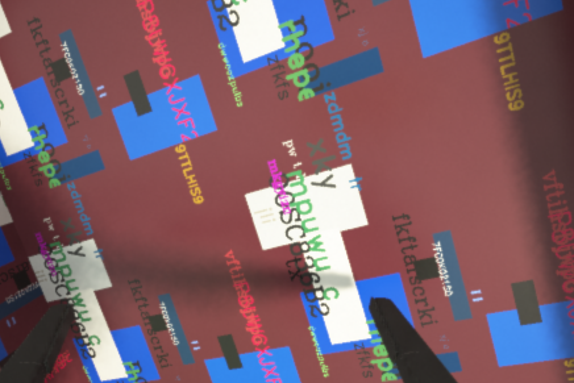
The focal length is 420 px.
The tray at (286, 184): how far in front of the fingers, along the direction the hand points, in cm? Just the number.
2.4
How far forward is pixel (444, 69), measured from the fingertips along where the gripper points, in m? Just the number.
0.021
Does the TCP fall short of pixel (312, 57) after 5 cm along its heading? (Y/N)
N
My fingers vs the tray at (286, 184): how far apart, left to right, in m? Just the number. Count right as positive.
0.019
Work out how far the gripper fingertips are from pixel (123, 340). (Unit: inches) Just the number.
2.2
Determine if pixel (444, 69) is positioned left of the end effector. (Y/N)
N
